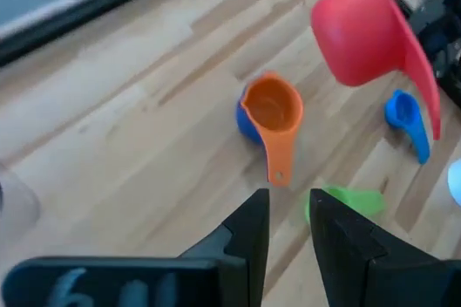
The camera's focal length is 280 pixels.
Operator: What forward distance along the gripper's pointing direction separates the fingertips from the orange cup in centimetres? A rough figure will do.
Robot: 31cm.
